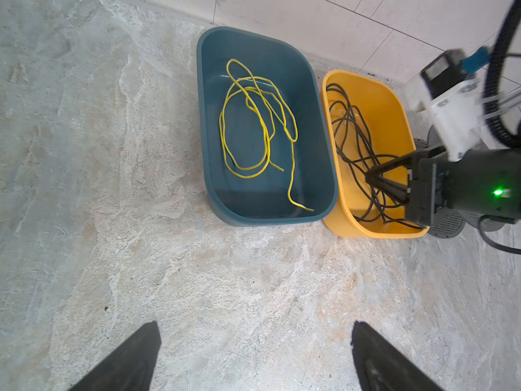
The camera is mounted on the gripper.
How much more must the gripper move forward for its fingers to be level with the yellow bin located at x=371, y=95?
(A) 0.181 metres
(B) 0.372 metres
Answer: (B) 0.372 metres
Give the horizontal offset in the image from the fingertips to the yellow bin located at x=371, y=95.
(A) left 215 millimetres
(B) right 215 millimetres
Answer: (B) right 215 millimetres
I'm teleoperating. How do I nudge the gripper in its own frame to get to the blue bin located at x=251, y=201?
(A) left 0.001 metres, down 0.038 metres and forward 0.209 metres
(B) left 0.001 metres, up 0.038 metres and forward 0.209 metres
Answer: (A) left 0.001 metres, down 0.038 metres and forward 0.209 metres
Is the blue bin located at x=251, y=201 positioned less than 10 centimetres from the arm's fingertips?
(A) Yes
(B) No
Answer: (B) No
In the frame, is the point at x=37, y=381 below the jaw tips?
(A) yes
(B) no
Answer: (A) yes
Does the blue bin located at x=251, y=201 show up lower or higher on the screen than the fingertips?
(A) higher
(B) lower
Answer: (A) higher
